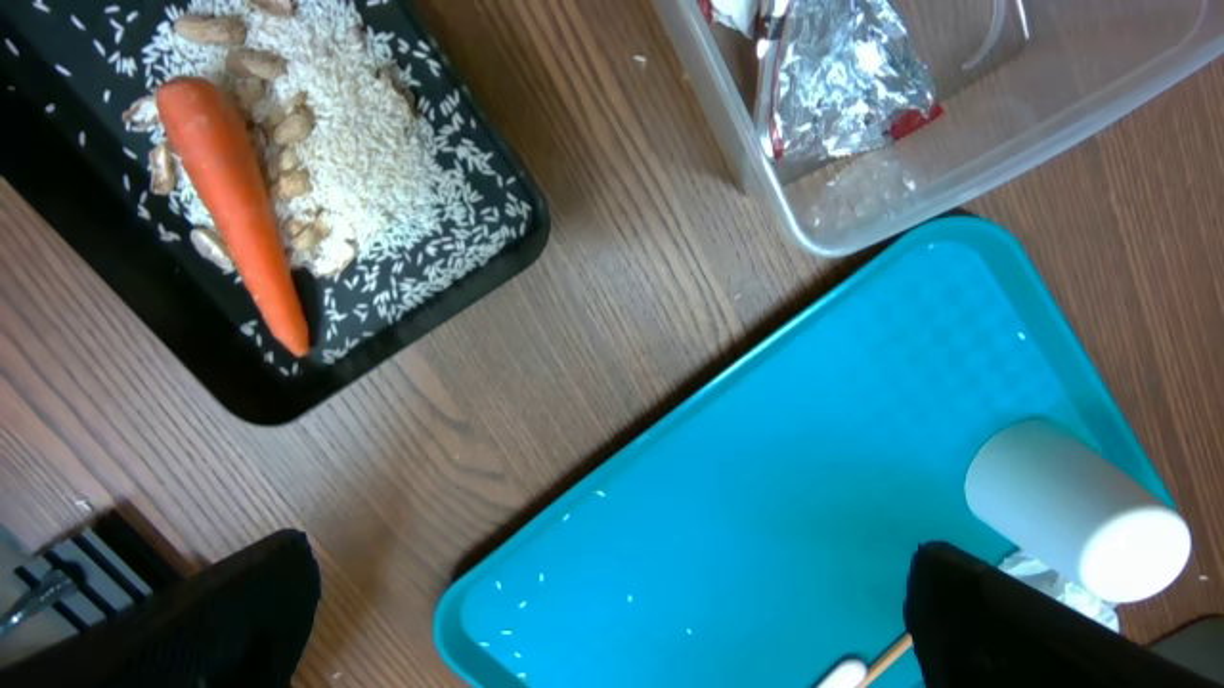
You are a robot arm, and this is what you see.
Q1. Is the strip of image to the left of the white cup wider than the strip to its right?
[a] yes
[b] no
A1. a

Q2. In a left-right flipped copy of this picture, which side would the foil wrapper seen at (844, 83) be on relative to the rice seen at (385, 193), right or left?
[a] right
[b] left
A2. b

Q3. Nudge the rice a little leftward in the picture: are the foil wrapper and the rice then further apart or closer together?
[a] closer together
[b] further apart
A3. b

Q4. In pixel coordinates, is x of the white cup minus x of the carrot negative or positive?
[a] negative
[b] positive
A4. b

